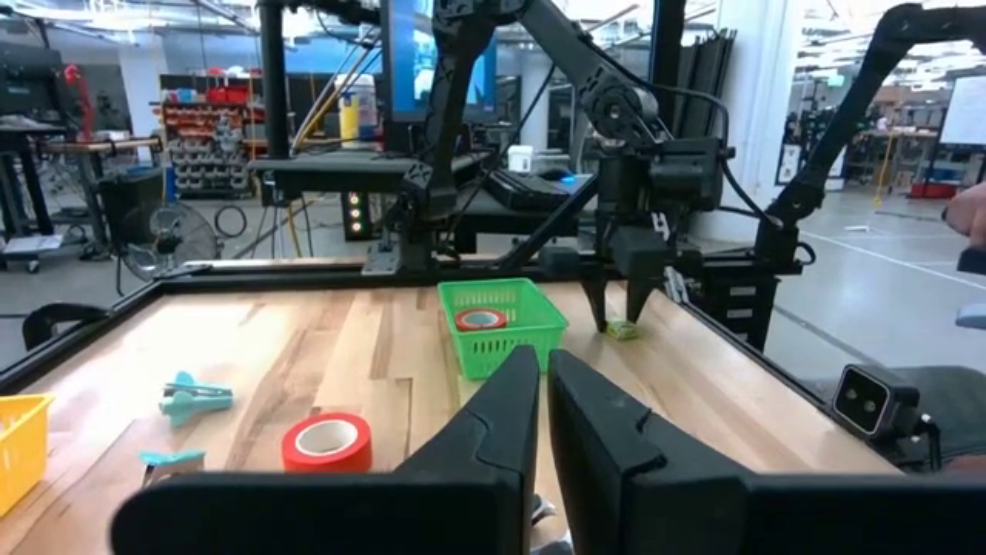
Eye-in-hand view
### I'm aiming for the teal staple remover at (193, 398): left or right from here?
Left

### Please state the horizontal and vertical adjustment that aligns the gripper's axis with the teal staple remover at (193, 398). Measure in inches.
10.9 inches left; 7.3 inches down

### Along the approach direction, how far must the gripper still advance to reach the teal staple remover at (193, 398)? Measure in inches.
Roughly 10.7 inches

